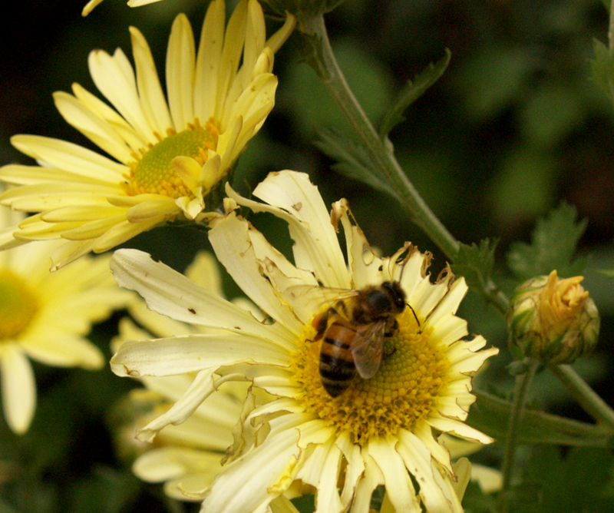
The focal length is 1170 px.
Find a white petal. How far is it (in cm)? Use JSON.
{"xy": [187, 297], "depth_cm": 11.8}
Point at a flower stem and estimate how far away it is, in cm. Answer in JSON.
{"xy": [371, 134], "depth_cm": 12.9}
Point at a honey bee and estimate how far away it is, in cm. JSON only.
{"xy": [356, 333], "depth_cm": 12.0}
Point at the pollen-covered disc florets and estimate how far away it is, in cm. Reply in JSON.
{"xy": [381, 391], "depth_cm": 11.9}
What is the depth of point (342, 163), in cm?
13.0
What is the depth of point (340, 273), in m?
0.126
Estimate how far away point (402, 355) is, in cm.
12.1
